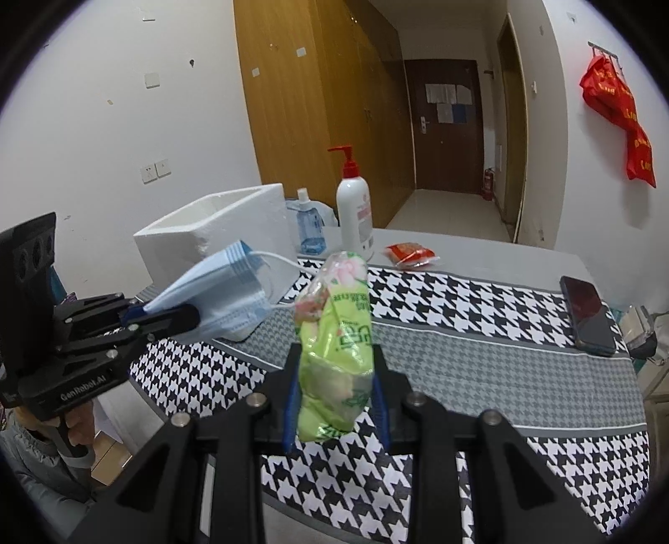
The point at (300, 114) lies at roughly 127 centimeters from the camera.
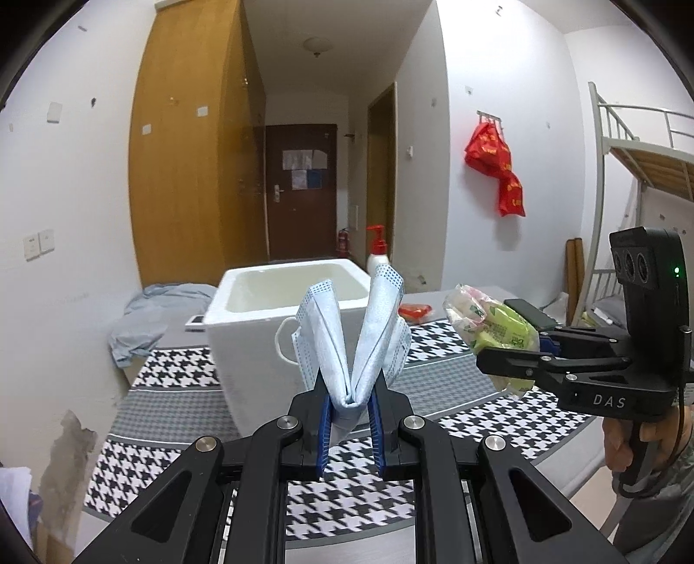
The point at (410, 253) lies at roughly 198 centimeters from the camera.
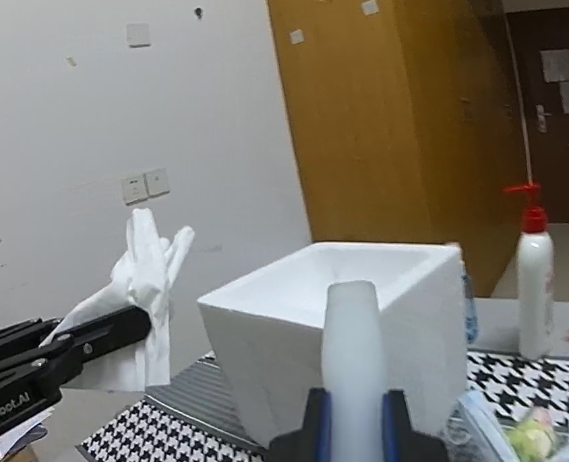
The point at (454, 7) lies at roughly 193 centimeters from the camera.
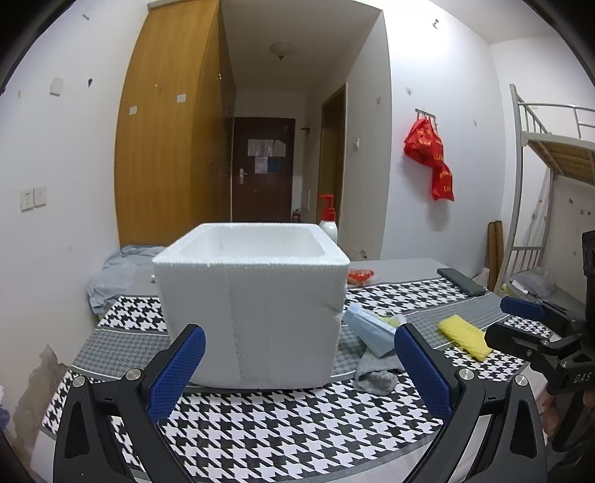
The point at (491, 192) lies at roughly 160 centimeters from the camera.
